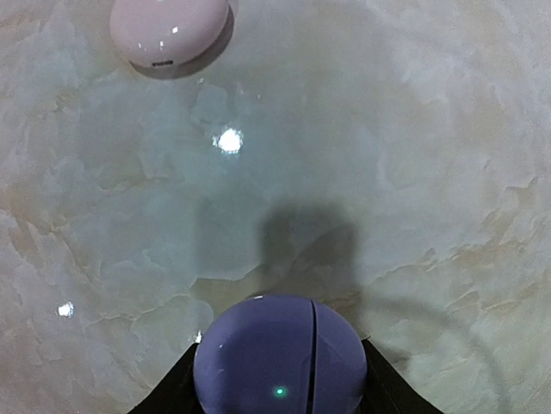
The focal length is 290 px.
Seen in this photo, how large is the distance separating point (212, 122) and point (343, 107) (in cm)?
5.2

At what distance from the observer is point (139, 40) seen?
92 mm

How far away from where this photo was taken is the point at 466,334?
0.114m

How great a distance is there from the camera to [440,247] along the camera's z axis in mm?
112

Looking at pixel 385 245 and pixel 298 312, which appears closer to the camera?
pixel 298 312

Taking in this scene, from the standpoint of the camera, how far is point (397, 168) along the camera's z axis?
4.36 inches

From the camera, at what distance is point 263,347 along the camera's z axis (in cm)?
6.8

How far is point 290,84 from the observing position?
0.108 metres

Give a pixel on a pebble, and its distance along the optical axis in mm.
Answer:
[170,33], 93 mm

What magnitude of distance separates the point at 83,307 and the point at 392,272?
136 mm

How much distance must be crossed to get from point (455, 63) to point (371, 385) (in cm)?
13.8

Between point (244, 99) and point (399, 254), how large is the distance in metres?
0.087

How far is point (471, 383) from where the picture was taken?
11.5 cm

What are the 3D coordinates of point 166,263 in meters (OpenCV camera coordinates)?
(-0.043, 0.022, 0.108)

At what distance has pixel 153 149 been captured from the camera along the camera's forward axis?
0.107 m

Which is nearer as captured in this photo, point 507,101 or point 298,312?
point 298,312

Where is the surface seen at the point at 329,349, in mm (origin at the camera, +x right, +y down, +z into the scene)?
(14, 37, 69)

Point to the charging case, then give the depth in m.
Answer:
[280,357], 0.067 m

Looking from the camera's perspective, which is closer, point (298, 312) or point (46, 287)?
point (298, 312)
